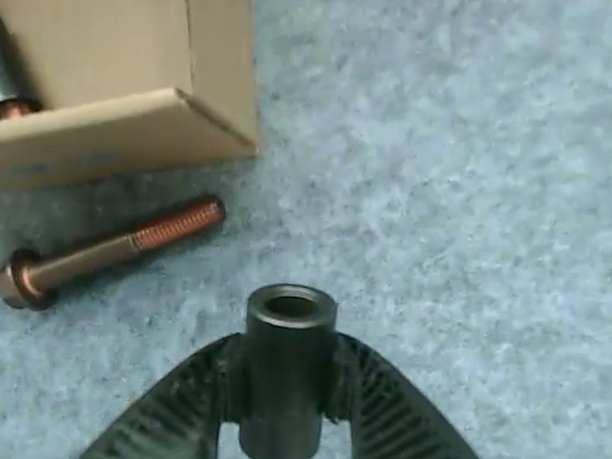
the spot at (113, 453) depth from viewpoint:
8.2 cm
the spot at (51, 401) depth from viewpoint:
18.5 cm
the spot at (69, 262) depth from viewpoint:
17.6 cm
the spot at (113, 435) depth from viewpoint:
8.6 cm
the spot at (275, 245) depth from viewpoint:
17.1 cm
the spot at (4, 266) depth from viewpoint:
17.7 cm
